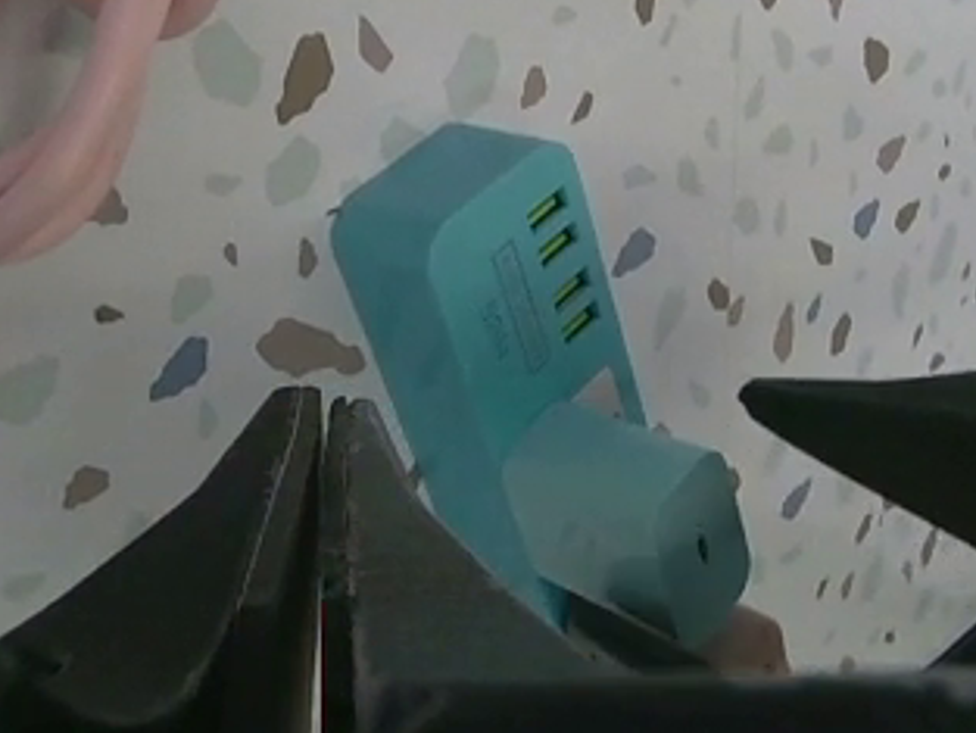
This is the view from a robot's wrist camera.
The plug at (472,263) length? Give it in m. About 0.112 m
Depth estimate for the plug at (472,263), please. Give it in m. About 0.254 m
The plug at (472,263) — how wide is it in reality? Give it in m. About 0.056 m
